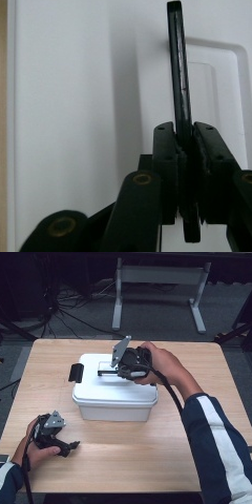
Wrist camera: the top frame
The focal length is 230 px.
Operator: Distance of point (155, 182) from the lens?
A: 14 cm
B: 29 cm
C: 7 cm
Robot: C
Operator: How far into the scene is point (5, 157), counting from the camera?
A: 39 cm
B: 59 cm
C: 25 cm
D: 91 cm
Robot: C
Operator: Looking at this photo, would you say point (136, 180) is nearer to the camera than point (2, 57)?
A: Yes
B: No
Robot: A
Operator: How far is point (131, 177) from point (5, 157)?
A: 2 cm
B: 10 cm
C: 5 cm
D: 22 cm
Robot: D
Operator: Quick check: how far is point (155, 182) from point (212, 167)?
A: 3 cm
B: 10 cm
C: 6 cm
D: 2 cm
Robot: D
